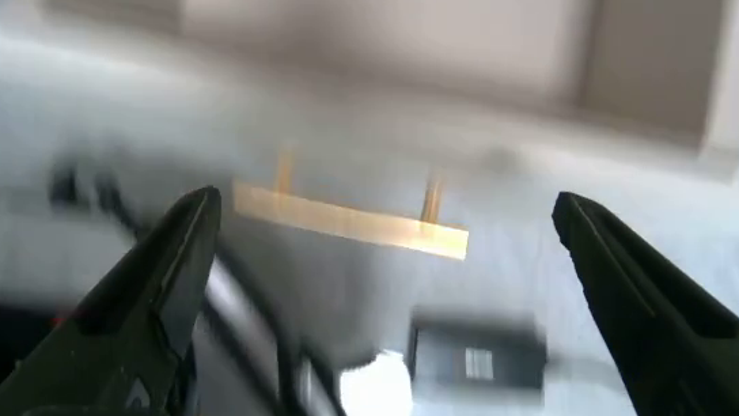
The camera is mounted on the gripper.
Can you estimate how far the spot at pixel (489, 396) is from the spot at pixel (367, 325)?
A. 24.0 cm B. 50.9 cm
A
What is the Euclidean distance between the spot at pixel (511, 392) and the spot at pixel (103, 163)?
A. 50.4 cm B. 79.3 cm
B
Estimate how far from the lens the spot at pixel (489, 396) is.
A. 75.2 cm B. 44.9 cm
A
The spot at pixel (367, 325) closer than 100 cm to the lens?
A. No B. Yes
B
In this picture, how far from the camera is the spot at pixel (535, 408)?
A. 75.7 cm B. 49.0 cm
A
How far would I have to move to get from the spot at pixel (227, 174) to the spot at pixel (535, 408) in a straight line?
A. 64.8 cm B. 35.0 cm C. 222.6 cm D. 120.1 cm
A
Please report the distance between the lens and the spot at pixel (511, 392).
A. 75.1 cm B. 112.0 cm
A
